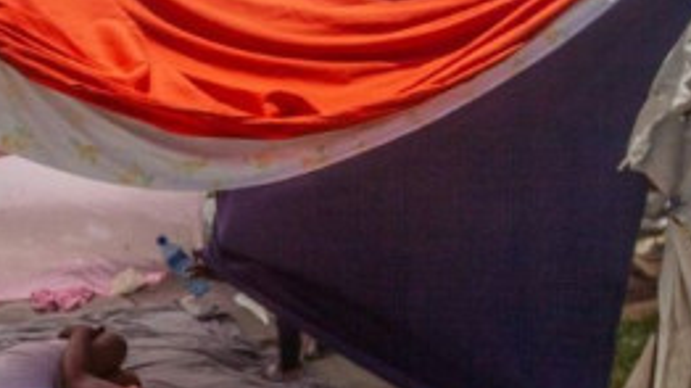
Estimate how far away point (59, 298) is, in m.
4.996
